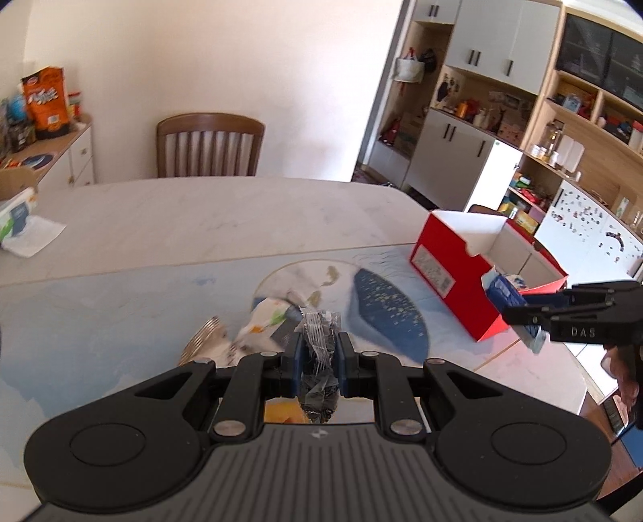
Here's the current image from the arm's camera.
Where along the depth axis is point (301, 180), counting from the camera?
A. 24.6 cm
B. 35.1 cm
C. 50.1 cm
D. 71.6 cm
D.
Determine whether point (370, 32) or point (90, 314) is closer to the camera.
A. point (90, 314)
B. point (370, 32)
A.
Please determine how far apart point (150, 214) and point (305, 457) are.
A. 52.6 cm
B. 104.5 cm
A.
From the camera, how far is point (375, 378)?
A. 19.2 cm
B. 9.2 cm
C. 4.4 cm
B.
Looking at this photo, is point (515, 86) or point (305, 457) farther from where the picture was taken?
A. point (515, 86)
B. point (305, 457)
A.
From this vantage point, how far off is point (150, 214)?
A. 46.6 cm
B. 31.4 cm
C. 21.2 cm
A.
